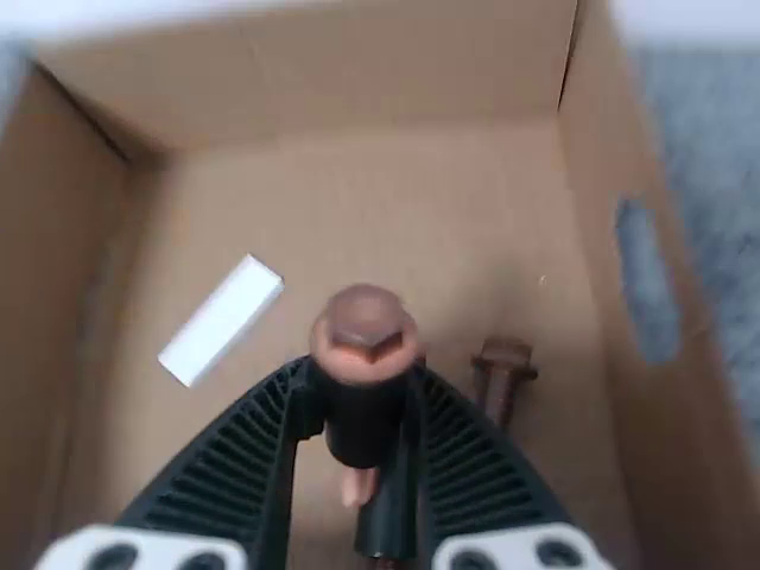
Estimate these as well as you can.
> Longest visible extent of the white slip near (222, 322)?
about 2.1 inches
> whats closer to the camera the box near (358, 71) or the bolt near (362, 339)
the bolt
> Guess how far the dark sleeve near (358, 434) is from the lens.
about 4.7 inches
